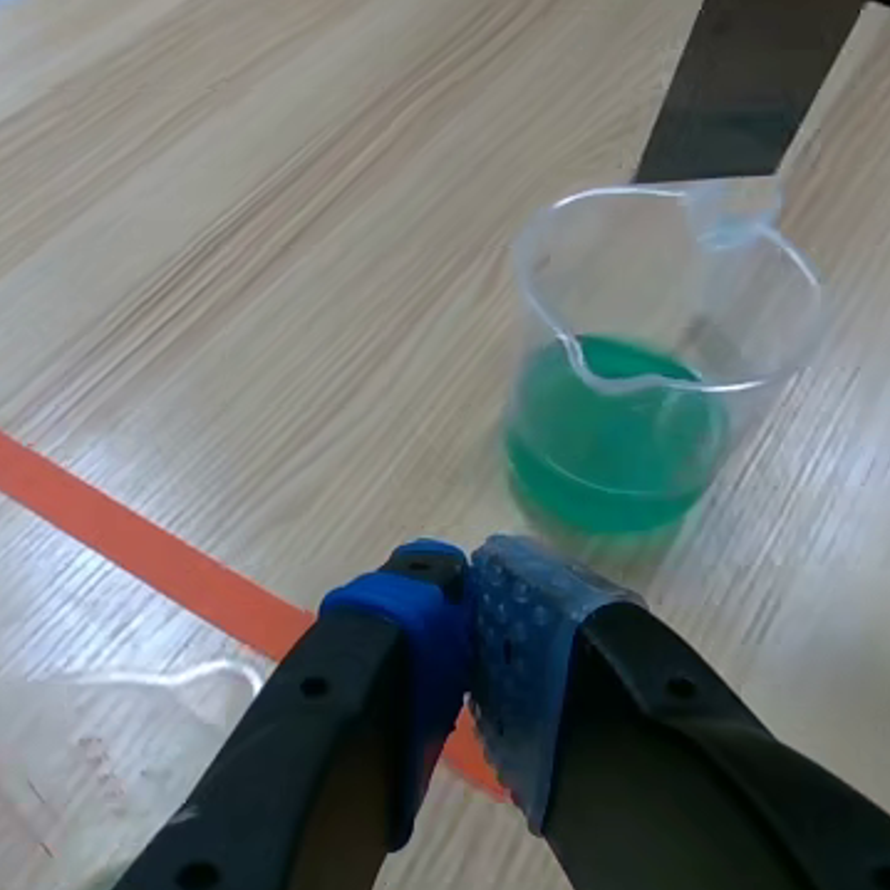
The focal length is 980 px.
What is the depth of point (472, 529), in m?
0.342
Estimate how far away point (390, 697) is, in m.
0.101
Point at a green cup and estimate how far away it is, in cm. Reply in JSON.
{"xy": [668, 308], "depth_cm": 34.6}
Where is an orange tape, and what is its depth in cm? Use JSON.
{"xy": [216, 593], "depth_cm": 32.4}
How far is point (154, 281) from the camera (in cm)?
40.4
